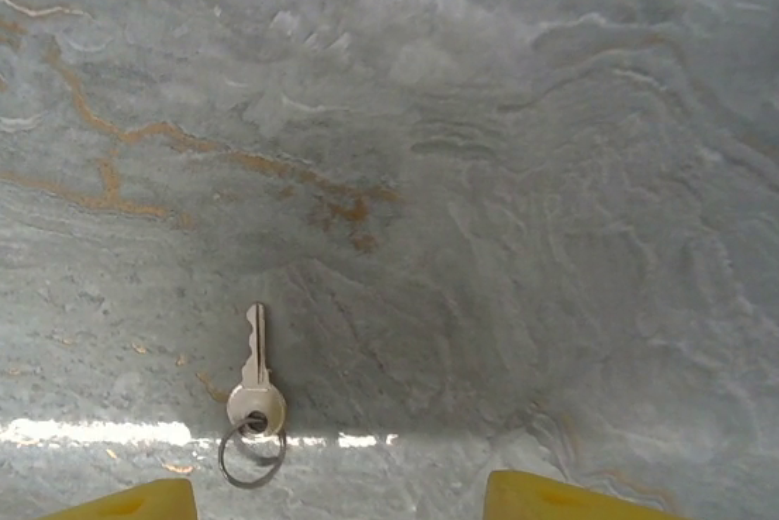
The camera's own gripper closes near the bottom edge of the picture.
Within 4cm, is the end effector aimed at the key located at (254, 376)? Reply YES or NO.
YES
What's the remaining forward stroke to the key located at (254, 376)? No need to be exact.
3cm along the approach axis.
